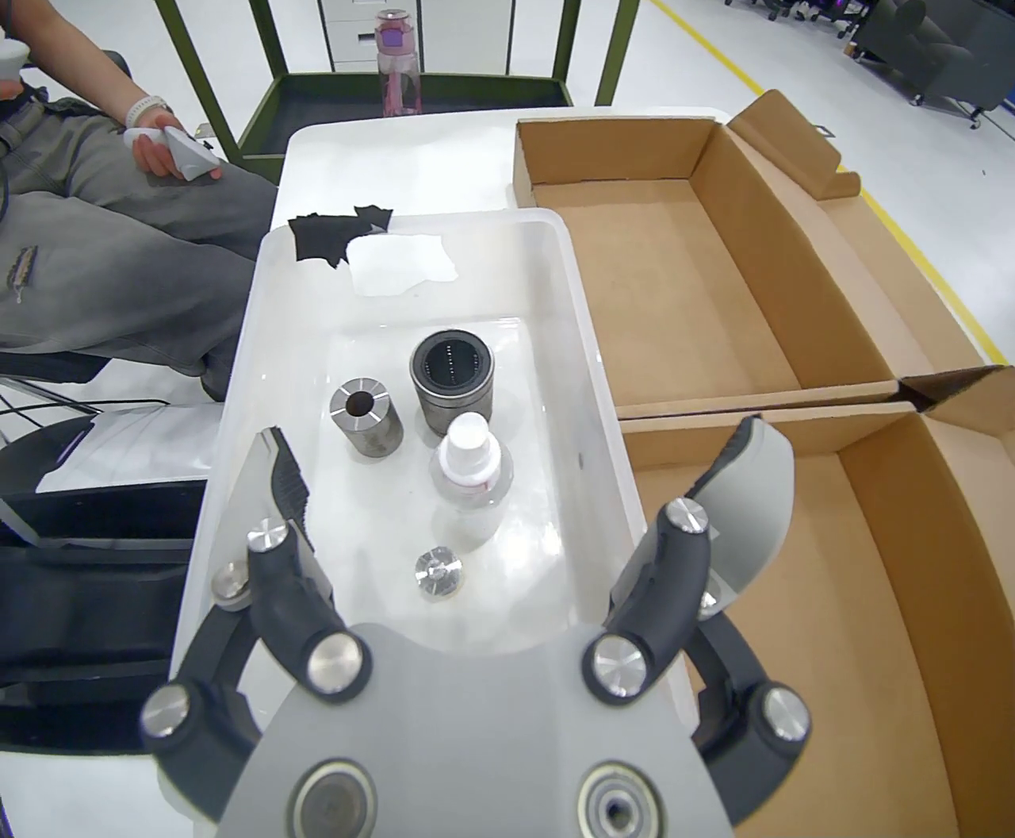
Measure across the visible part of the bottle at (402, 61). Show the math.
Actual size ≈ 7.2 cm
Edges: (378, 63), (418, 60)
Size in the image = √((418 - 378)² + (63 - 60)²) = 40 px
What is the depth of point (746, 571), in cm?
8.1
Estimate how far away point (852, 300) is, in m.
0.27
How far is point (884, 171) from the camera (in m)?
1.64
